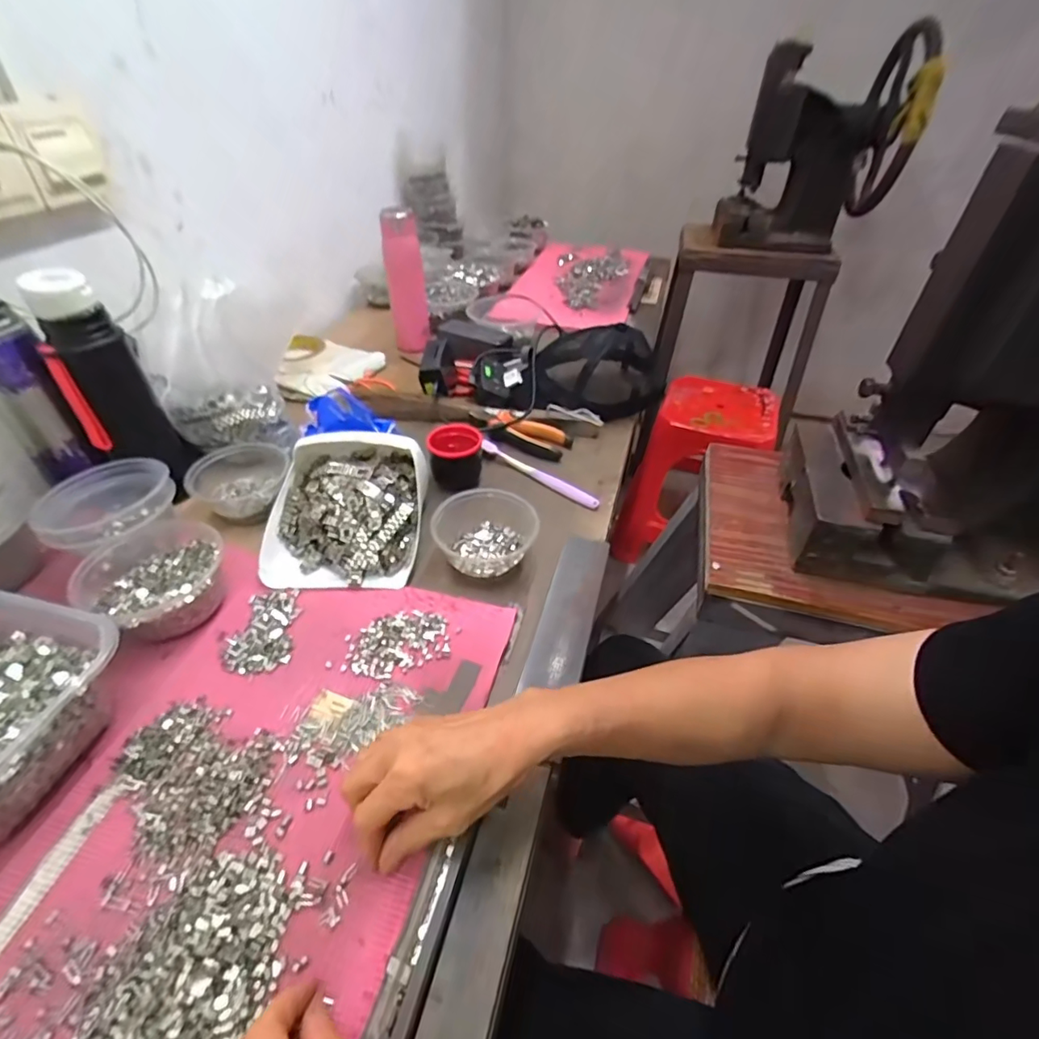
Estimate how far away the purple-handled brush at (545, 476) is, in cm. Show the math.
Opposite edges: (481, 444), (598, 507)
Real span across the view ≈ 16.9 cm
Span in the image = sqrt((598 - 481)^2 + (507 - 444)^2) = 133 px
Focal length ≈ 520 px
Depth = focal length * real span / span in the image = 520 * 16.9 / 133 = 66.1 cm
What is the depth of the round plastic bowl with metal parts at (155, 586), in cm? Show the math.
Opposite edges: (67, 584), (225, 585)
Real span across the view ≈ 14.5 cm
Span in the image = sqrt((225 - 67)^2 + (585 - 584)^2) = 158 px
Depth = focal length * real span / span in the image = 520 * 14.5 / 158 = 47.7 cm
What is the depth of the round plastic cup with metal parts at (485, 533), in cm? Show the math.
Opposite edges: (429, 529), (539, 529)
Real span across the view ≈ 11.5 cm
Span in the image = 539 - 429 = 110 px
Depth = focal length * real span / span in the image = 520 * 11.5 / 110 = 54.4 cm
